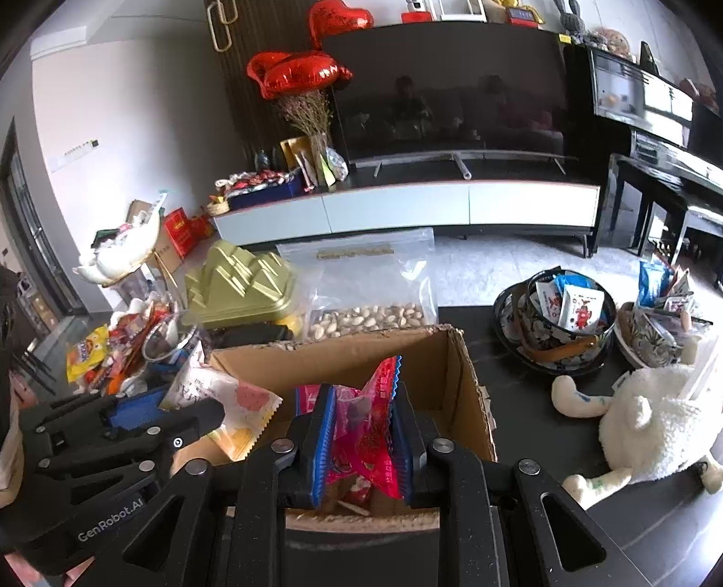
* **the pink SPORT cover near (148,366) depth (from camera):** Pink SPORT cover not found
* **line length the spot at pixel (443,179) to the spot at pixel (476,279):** 447 millimetres
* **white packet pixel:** (227,403)
